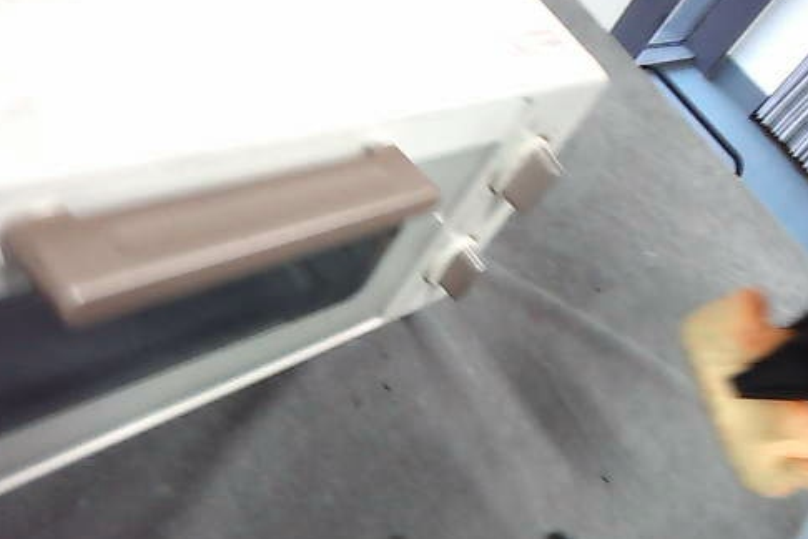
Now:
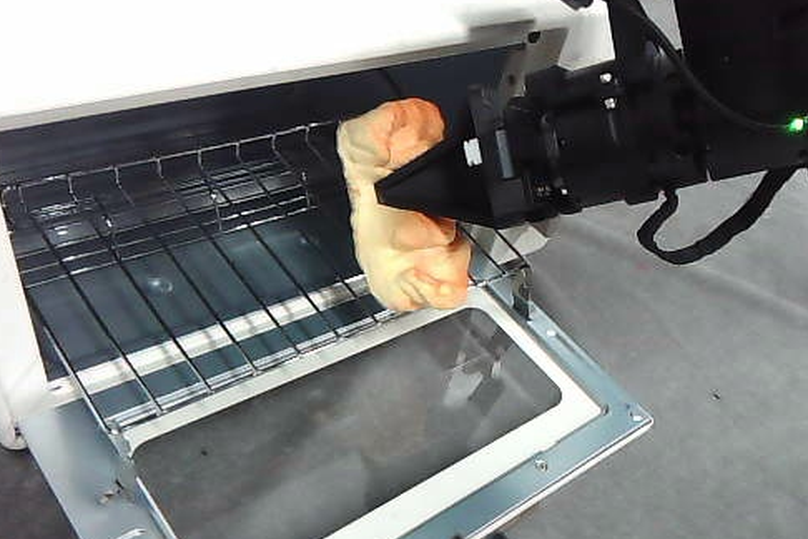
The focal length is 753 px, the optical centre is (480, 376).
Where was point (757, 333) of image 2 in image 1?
[642, 403]
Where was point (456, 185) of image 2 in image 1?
moved
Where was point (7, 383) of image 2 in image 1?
out of view
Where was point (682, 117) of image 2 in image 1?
moved
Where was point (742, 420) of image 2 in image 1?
[628, 508]
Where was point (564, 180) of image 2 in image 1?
moved
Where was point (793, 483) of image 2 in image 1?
out of view
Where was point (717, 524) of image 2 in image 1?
out of view
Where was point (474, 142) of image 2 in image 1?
moved
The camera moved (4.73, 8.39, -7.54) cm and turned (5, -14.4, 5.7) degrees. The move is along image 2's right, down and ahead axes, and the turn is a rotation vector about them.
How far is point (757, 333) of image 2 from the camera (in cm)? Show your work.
Same point in image 1: (642, 403)
Lens distortion: small
Without the rotation = (642, 403) rotated by (-5, 14.4, -5.7) degrees = (863, 447)
Disparity in y = 447 - 333 = 114 px
Pixels from centre = 447 - 376 = 71 px
Depth = (focal length · move down - pixels from centre · move ahead) / disparity = (753 · 8.39 - 71 · (-7.54)) / 114 = (6317.67 - (-535.34)) / 114 = 6853.01 / 114 = 60.1 cm
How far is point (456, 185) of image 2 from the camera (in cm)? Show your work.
Same point in image 1: it moved, so can't triangulate
Depth by eye ≈ 35.0 cm
